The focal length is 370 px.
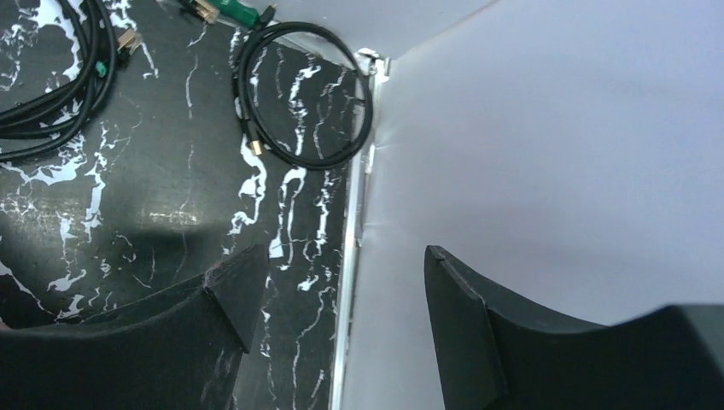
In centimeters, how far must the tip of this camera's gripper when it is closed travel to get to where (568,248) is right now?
17.4

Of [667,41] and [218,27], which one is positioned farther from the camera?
[218,27]

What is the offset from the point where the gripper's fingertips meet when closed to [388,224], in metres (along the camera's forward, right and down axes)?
(0.262, 0.037, -0.001)

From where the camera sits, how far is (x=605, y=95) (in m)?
0.23

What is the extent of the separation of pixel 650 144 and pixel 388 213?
24.8 cm

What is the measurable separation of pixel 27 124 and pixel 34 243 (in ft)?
0.27

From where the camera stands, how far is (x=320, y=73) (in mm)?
376

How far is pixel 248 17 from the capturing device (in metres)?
0.33

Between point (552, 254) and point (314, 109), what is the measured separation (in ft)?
0.83

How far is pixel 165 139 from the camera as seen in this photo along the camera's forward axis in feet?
0.98

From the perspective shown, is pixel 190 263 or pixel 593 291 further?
pixel 190 263

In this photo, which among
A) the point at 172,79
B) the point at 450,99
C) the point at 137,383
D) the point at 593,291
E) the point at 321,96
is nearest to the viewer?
the point at 137,383

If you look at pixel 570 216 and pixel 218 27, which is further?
pixel 218 27

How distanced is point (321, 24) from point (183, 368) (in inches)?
14.46

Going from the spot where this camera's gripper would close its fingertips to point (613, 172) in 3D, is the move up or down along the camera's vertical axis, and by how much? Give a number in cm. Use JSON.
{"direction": "up", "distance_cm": 4.0}

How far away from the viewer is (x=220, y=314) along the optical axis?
0.10 m

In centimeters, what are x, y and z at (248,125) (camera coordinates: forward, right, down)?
(32.9, -10.1, -7.4)

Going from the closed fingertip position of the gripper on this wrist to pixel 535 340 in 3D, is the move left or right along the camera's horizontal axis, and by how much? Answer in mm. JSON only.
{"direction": "right", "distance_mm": 34}

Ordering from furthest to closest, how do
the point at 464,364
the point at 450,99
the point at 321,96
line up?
the point at 321,96 > the point at 450,99 > the point at 464,364

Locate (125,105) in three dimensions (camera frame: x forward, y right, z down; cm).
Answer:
(28.3, -18.3, -8.0)

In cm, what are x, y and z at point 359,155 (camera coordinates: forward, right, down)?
(41.5, -0.3, -6.0)

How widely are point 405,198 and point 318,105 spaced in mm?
131

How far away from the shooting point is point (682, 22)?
0.20 metres

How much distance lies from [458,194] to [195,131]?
0.23 metres

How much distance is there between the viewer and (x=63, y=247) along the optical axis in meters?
0.26

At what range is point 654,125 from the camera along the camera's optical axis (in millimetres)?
210

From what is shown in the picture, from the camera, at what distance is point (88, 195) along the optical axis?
0.27m
